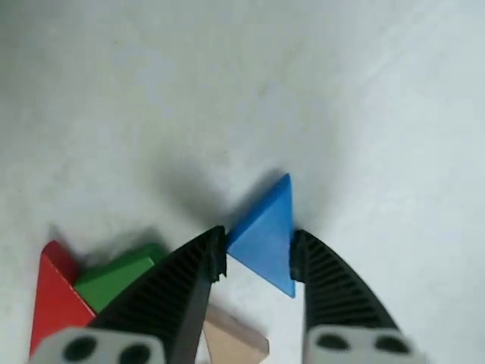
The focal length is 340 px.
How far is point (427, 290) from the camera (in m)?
0.140
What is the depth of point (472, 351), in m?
0.159
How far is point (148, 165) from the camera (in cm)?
11.4
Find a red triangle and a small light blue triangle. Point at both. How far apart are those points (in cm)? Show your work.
Red triangle: pixel (53, 298), depth ≈ 13.0 cm
Small light blue triangle: pixel (267, 228), depth ≈ 11.4 cm
Difference across the image ≈ 8.5 cm
Depth difference = 13.0 - 11.4 = 1.6 cm
Total distance = sqrt(difference across the image^2 + depth difference^2) = sqrt(8.5^2 + 1.6^2) = 8.6 cm
